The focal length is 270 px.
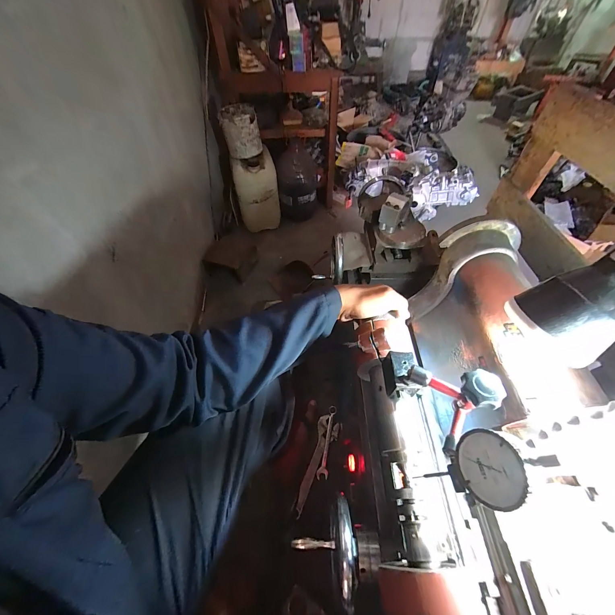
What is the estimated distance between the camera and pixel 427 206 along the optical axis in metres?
1.70

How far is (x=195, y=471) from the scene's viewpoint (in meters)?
0.39

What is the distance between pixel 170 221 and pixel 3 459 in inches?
62.28

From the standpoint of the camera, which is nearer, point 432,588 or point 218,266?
point 432,588

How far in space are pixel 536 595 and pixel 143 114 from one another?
5.378 feet

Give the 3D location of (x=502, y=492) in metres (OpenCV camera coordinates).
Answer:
(0.147, 0.140, 0.208)

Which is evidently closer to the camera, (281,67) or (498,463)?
(498,463)

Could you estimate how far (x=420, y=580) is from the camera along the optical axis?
0.747 feet

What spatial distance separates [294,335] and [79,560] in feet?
0.89

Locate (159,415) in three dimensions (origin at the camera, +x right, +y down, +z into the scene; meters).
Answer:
(-0.163, 0.118, 0.302)

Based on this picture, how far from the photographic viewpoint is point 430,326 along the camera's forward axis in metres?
0.56

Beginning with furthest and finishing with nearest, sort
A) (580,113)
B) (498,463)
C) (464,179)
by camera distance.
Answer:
(464,179) > (580,113) > (498,463)

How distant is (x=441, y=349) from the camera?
53.1 centimetres

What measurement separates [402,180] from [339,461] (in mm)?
1574

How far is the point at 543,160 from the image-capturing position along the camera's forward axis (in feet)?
2.28

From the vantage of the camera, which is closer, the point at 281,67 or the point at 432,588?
the point at 432,588

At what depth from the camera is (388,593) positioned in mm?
232

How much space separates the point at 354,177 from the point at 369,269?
4.694 ft

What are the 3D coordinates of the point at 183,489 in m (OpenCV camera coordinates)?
(-0.173, 0.254, 0.384)

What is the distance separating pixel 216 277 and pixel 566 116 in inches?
56.27

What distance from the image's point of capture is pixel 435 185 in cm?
161.6

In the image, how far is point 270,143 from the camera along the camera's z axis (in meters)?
1.75

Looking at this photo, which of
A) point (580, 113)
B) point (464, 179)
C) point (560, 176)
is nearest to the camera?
point (580, 113)
